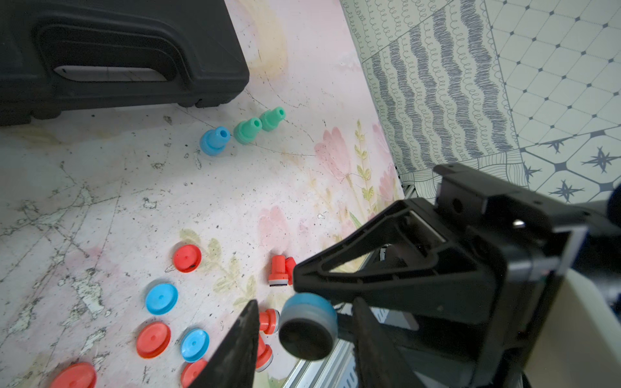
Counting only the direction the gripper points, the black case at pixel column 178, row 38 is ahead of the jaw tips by 0.173 m.
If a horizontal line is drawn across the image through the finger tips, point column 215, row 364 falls below it.
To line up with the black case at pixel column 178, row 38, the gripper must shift left.
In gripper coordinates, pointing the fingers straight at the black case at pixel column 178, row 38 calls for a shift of 0.117 m left and 0.113 m up.
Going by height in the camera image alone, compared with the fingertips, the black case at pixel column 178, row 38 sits higher.
